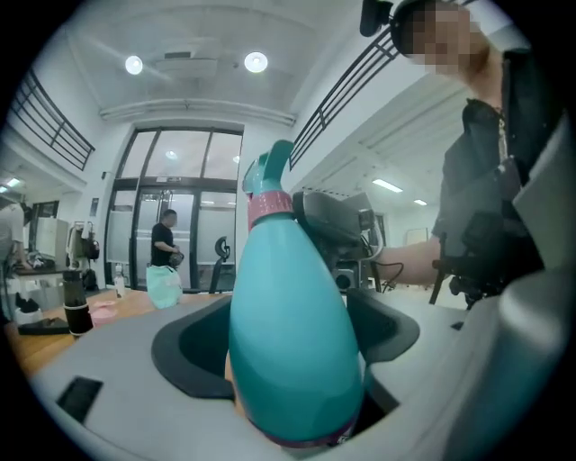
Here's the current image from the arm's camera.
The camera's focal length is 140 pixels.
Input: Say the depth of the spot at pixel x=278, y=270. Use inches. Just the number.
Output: 2.5
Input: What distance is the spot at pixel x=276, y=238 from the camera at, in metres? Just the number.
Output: 0.076
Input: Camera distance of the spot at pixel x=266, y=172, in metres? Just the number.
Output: 0.103
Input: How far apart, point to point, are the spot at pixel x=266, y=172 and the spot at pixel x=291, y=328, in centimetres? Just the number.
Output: 10.4
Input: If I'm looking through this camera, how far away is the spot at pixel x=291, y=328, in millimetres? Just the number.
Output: 52
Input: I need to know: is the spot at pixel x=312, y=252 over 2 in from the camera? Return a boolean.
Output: true
